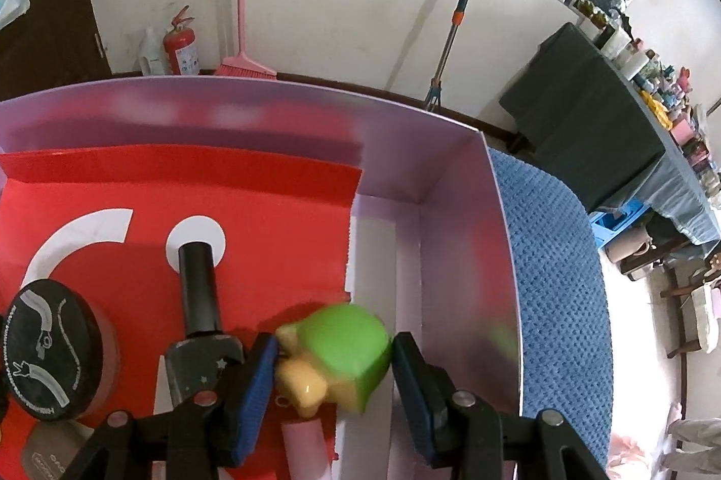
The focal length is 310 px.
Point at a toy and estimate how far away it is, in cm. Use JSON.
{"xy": [337, 352], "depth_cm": 10.2}
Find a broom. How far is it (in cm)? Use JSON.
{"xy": [236, 67], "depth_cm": 97.2}
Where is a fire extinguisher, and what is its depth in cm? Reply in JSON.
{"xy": [179, 41], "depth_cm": 82.3}
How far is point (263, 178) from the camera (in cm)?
14.7
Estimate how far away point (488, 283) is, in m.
0.105
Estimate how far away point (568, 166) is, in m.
0.767
